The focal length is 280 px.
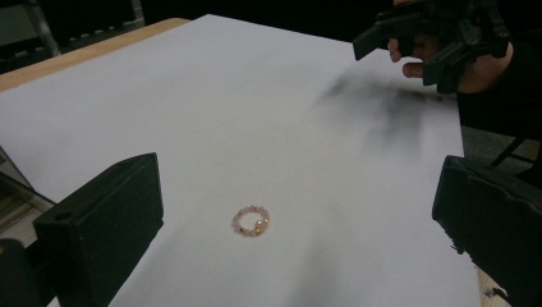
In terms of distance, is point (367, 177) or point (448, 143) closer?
point (367, 177)

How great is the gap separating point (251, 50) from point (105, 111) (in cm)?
25.3

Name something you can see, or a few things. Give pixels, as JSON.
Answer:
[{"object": "bead ring", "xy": [252, 221]}]

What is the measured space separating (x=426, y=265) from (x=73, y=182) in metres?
0.281

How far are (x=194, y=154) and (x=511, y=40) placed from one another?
386 millimetres

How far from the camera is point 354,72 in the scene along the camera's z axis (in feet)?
1.381

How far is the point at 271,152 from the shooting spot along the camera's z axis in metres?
0.272

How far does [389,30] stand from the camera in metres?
0.315

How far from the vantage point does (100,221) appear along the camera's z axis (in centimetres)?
6.1

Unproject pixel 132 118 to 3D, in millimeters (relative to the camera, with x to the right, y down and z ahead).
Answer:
(-151, -39, 301)

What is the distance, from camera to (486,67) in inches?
12.57

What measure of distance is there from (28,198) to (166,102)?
16.4 centimetres

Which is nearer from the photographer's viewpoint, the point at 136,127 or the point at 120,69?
the point at 136,127

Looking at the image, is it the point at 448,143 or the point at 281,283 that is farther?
the point at 448,143

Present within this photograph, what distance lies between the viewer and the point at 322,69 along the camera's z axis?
0.423m

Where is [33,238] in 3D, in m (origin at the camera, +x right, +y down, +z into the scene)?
(-0.163, 0.058, 0.189)

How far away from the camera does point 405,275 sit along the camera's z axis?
7.33 inches

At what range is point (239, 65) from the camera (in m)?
0.417
